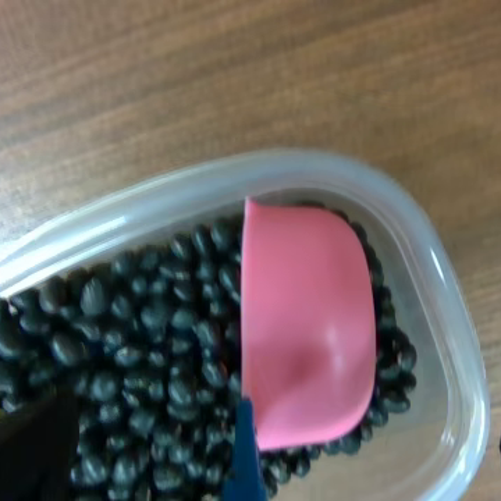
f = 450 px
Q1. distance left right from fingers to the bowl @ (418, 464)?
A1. Right by 0.054 m.

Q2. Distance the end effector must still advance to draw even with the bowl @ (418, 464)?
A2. About 0.073 m.

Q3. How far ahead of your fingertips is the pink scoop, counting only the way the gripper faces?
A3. About 0.033 m.

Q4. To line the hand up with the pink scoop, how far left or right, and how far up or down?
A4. Right by 0.002 m / up by 0.007 m.

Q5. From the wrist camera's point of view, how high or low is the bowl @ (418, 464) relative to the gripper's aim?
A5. Down by 0.101 m.

